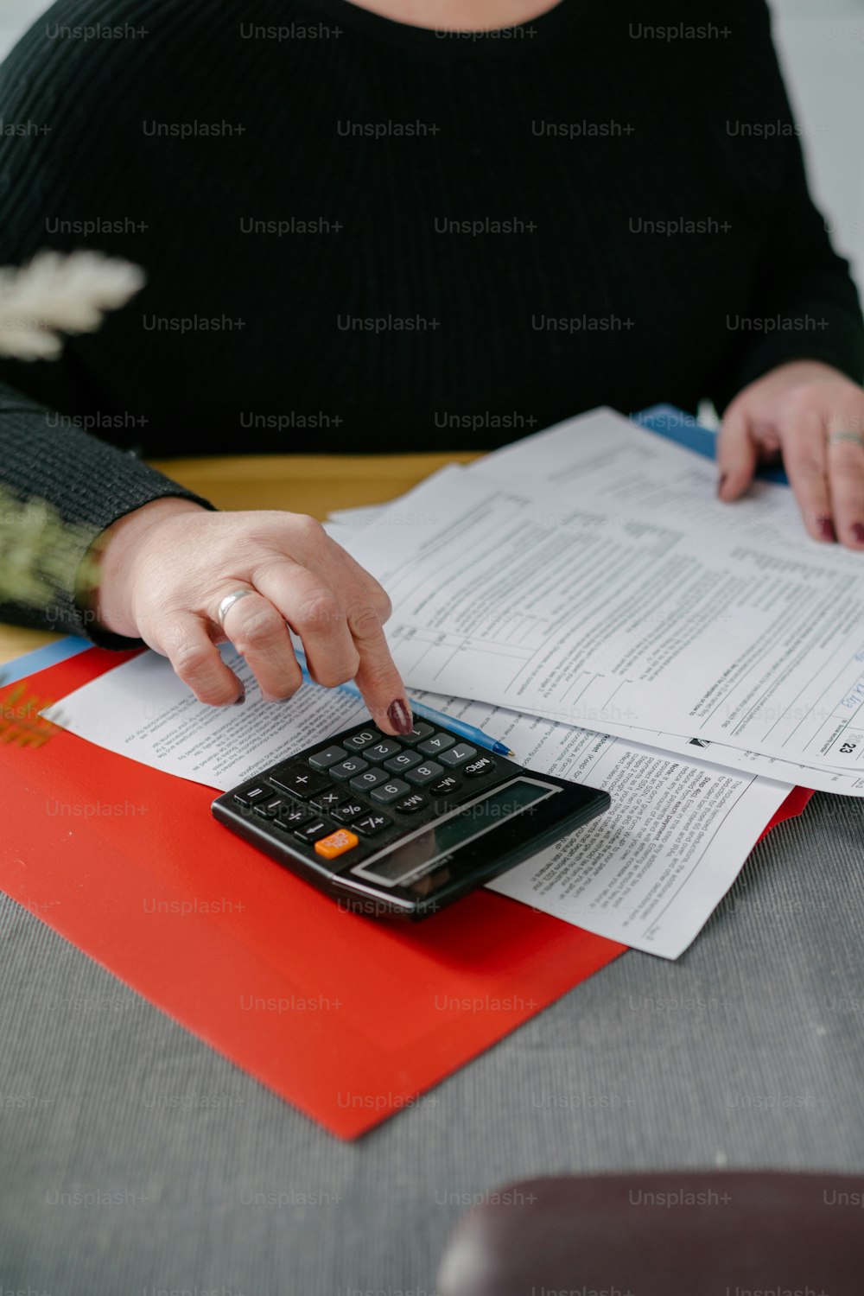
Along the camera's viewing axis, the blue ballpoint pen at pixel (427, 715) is 57 centimetres out.
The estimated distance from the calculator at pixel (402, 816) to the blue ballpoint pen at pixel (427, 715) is 7 centimetres.
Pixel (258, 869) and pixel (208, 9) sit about 51 centimetres from each other.
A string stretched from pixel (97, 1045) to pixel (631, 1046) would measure 16 centimetres.
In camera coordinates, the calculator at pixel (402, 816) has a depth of 51 centimetres.
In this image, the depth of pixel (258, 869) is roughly 50 centimetres.
